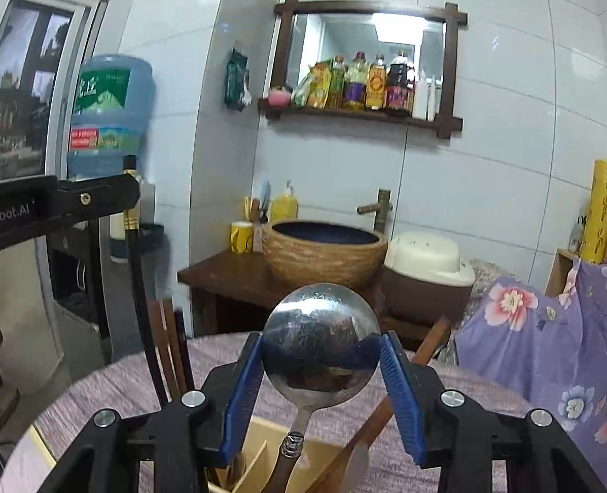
Looking at this photo, is point (346, 41) or point (112, 286) farther from where the picture was taken?
[A] point (346, 41)
[B] point (112, 286)
Answer: [A] point (346, 41)
How far are point (494, 122) and point (511, 249) from each other?
[A] 28.0 centimeters
[B] 47.9 centimeters
Answer: [B] 47.9 centimeters
distance from camera to point (511, 249)?
[A] 46.2 centimeters
[B] 21.7 centimeters
[C] 210.0 centimeters
[D] 98.5 centimeters
Answer: [D] 98.5 centimeters
What's the length of the vector from point (112, 286) to point (510, 368)?
[A] 110.6 centimeters
[B] 52.8 centimeters
Answer: [A] 110.6 centimeters
So how far away from us is point (292, 178) in this picture?
[A] 120.4 centimeters
[B] 252.8 centimeters
[C] 530.7 centimeters
Answer: [A] 120.4 centimeters
Estimate the camera's range to point (270, 201).
[A] 123.7 centimeters
[B] 203.1 centimeters
Answer: [A] 123.7 centimeters
Could you tell me how far apart point (270, 201) and point (346, 41) really are?
[A] 219.4 centimeters
[B] 151.6 centimeters
[C] 104.7 centimeters
[D] 72.3 centimeters
Answer: [D] 72.3 centimeters
What is the depth value of point (510, 368)?
[A] 57.3 centimeters
[B] 119.4 centimeters
Answer: [A] 57.3 centimeters
